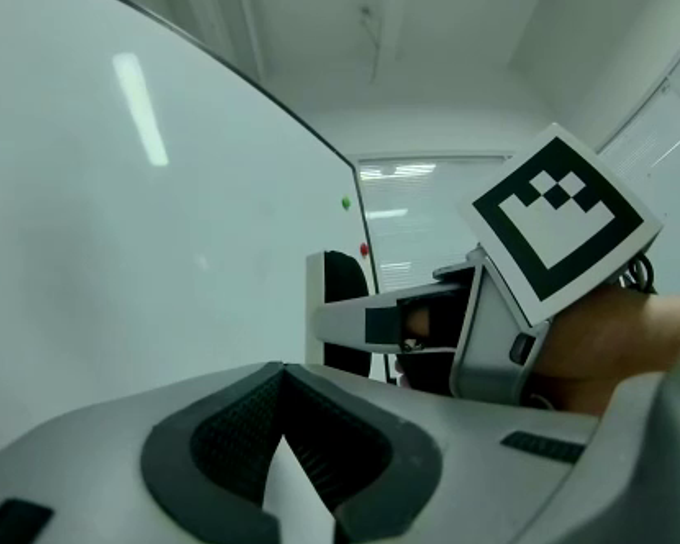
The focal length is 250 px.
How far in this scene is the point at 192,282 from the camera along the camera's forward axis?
20.6cm

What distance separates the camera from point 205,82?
0.865 ft

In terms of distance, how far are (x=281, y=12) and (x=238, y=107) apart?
1948mm

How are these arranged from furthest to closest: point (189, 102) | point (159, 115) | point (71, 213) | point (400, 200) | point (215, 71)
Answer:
point (400, 200)
point (215, 71)
point (189, 102)
point (159, 115)
point (71, 213)

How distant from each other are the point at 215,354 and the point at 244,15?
2.21 m

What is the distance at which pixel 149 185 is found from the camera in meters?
0.18

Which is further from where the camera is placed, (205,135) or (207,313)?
(205,135)

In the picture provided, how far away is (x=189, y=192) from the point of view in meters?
0.22

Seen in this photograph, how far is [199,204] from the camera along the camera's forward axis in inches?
8.98

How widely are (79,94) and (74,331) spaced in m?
0.23

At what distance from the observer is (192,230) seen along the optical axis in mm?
216

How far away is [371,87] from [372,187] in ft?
3.15

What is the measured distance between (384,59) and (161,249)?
2400 millimetres

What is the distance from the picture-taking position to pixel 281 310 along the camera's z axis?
1.003 ft

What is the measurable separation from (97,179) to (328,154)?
0.51 m

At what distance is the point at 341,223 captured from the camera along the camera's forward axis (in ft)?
1.70

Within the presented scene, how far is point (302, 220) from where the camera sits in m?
0.39

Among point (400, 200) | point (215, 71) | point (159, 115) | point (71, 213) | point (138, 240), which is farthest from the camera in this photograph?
point (400, 200)

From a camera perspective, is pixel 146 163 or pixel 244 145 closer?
pixel 146 163

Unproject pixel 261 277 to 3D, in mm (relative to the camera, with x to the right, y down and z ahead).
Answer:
(-94, 8, 288)

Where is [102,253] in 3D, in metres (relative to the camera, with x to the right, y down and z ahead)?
(-0.183, -0.010, 0.137)

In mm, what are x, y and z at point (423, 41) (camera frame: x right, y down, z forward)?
(859, -1961, 1665)

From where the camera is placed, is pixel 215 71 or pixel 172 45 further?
pixel 215 71
